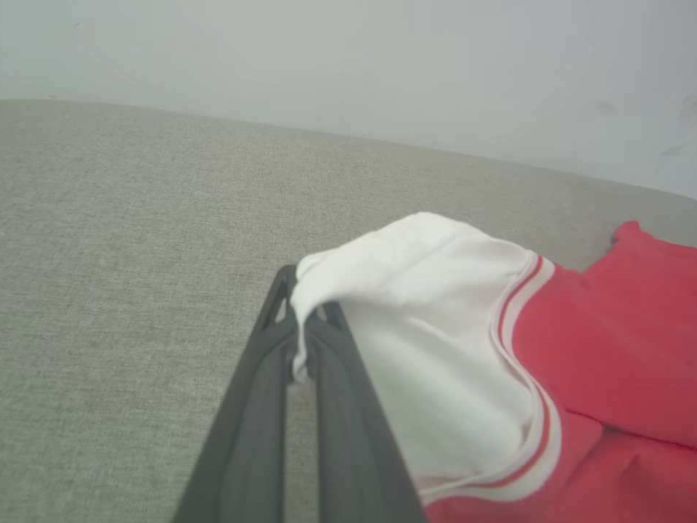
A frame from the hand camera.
**What distance separates the surface at (53, 61) from the surface at (311, 184) (mm)? Tell me briefly.**
Best guess: 497 millimeters.

**Which of the two, the surface at (53, 61) or the surface at (475, 192), is further from the camera? Answer in a sentence.**
It would be the surface at (53, 61).

**Which is closest to the camera between the surface at (205, 41) and the surface at (335, 144)? Answer in a sentence.**
That's the surface at (335, 144).

**Relative to the camera, is the surface at (311, 184) farther off than the surface at (610, 137)? Write 1 for yes and 0 for no.**
0

